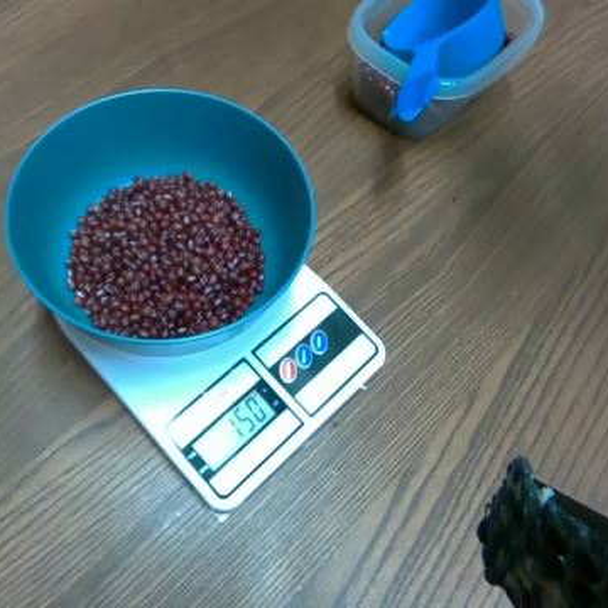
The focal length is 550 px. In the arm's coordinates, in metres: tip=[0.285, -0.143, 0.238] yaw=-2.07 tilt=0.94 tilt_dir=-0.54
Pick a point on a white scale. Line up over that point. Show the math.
White scale: at (230, 404)
Where the gripper would land: (212, 564)
Offset right in the image: about 0.008 m
Offset up in the image: about 0.088 m
Image right, in the arm's axes = (cos(yaw), sin(yaw)) = (cos(-2.07), sin(-2.07)) = (-0.479, -0.878)
Image up, in the arm's axes = (-sin(yaw), cos(yaw)) = (0.878, -0.479)
Move = offset right * image right + offset up * image up = 0.008 * (-0.479, -0.878) + 0.088 * (0.878, -0.479) = (0.073, -0.049) m
Goal = tip + move = (0.285, -0.143) + (0.073, -0.049) = (0.358, -0.192) m
Length of the move = sqrt(0.073^2 + (-0.049)^2) = 0.088 m
Lined up already (within 0.02 m)? 0.088 >= 0.02, so no
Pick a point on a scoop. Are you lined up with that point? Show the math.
Scoop: at (445, 49)
Where the gripper would land: (212, 564)
Offset right in the image: about 0.159 m
Offset up in the image: about 0.337 m
Image right, in the arm's axes = (cos(yaw), sin(yaw)) = (cos(-2.07), sin(-2.07)) = (-0.479, -0.878)
Image up, in the arm's axes = (-sin(yaw), cos(yaw)) = (0.878, -0.479)
Move = offset right * image right + offset up * image up = 0.159 * (-0.479, -0.878) + 0.337 * (0.878, -0.479) = (0.220, -0.301) m
Goal = tip + move = (0.285, -0.143) + (0.220, -0.301) = (0.505, -0.444) m
Length of the move = sqrt(0.220^2 + (-0.301)^2) = 0.373 m
Lined up (within 0.02 m)? 0.373 >= 0.02, so no
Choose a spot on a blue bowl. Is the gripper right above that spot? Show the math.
Blue bowl: at (156, 132)
Where the gripper would land: (212, 564)
Offset right in the image: about -0.044 m
Offset up in the image: about 0.248 m
Image right, in the arm's axes = (cos(yaw), sin(yaw)) = (cos(-2.07), sin(-2.07)) = (-0.479, -0.878)
Image up, in the arm's axes = (-sin(yaw), cos(yaw)) = (0.878, -0.479)
Move = offset right * image right + offset up * image up = -0.044 * (-0.479, -0.878) + 0.248 * (0.878, -0.479) = (0.239, -0.080) m
Goal = tip + move = (0.285, -0.143) + (0.239, -0.080) = (0.524, -0.223) m
Length of the move = sqrt(0.239^2 + (-0.080)^2) = 0.252 m
Lined up (within 0.02 m)? 0.252 >= 0.02, so no
